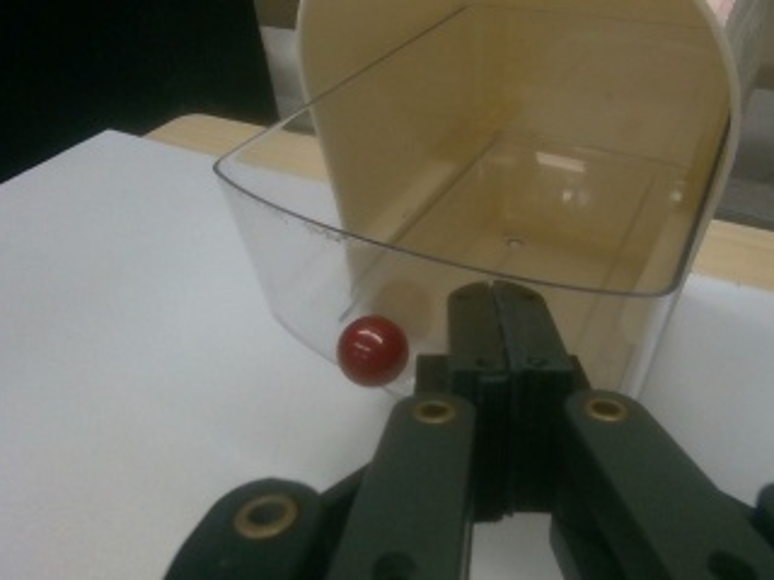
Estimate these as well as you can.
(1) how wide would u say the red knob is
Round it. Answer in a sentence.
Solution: I'd put it at 0.02 metres.
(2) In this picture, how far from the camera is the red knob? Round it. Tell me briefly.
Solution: Somewhere near 0.14 metres.
